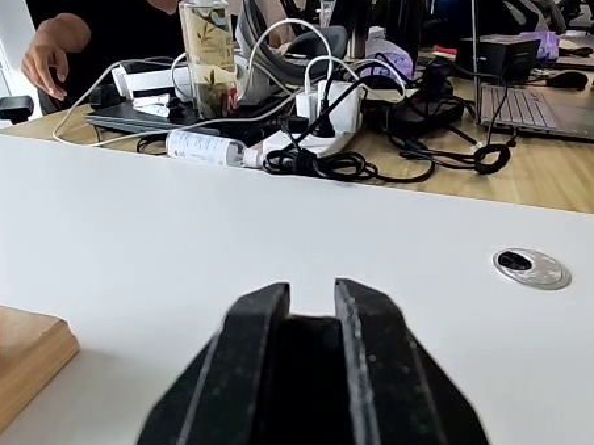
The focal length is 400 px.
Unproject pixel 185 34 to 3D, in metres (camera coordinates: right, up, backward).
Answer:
(-0.152, 0.256, -0.592)

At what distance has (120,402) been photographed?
21.5 cm

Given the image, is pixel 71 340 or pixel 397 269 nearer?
pixel 71 340

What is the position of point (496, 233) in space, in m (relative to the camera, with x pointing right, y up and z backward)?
(0.193, -0.010, -0.381)

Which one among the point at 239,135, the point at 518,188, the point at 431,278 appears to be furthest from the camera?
the point at 239,135

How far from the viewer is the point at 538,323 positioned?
0.886 feet

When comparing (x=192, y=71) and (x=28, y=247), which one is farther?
(x=192, y=71)

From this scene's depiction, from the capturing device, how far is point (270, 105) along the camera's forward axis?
2.278ft

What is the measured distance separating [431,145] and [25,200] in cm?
54.7

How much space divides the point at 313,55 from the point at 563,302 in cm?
54.3

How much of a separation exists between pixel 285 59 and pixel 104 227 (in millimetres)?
413

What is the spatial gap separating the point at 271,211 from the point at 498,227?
0.745 feet

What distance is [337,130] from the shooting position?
597 mm

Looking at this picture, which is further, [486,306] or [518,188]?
[518,188]

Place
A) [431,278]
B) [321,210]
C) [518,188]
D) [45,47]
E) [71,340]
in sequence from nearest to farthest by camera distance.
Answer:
[71,340], [431,278], [321,210], [518,188], [45,47]

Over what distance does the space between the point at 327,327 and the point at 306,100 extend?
559 mm

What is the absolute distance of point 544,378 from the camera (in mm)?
228

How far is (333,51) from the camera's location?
66.2 centimetres

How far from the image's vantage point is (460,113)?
2.581 feet

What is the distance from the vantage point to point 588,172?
54.9 cm

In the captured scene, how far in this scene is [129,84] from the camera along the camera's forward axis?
74.6cm

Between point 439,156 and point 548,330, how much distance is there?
14.34 inches

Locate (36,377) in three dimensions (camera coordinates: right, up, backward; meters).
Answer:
(-0.144, -0.086, -0.219)
